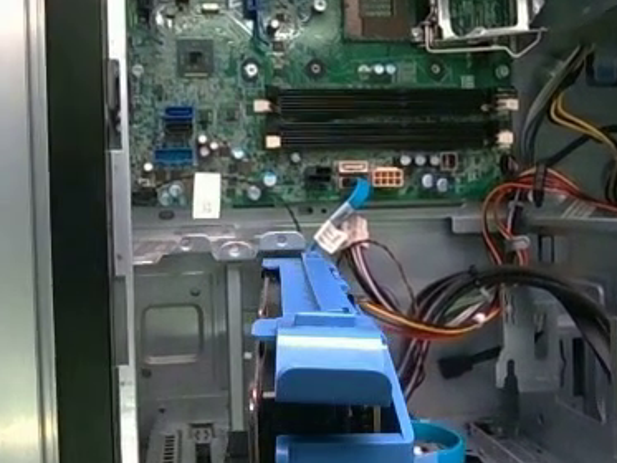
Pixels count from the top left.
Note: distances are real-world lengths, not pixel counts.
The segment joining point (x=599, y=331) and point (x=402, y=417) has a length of 24.4 cm.
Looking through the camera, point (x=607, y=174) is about 43.5 cm away.
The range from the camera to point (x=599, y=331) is 31.9 cm.
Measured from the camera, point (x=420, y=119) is 39.8 cm away.
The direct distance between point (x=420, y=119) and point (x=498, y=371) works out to 15.3 cm.
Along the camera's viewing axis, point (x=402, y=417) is 10.9 cm out.
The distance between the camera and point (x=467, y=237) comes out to 42.1 cm.
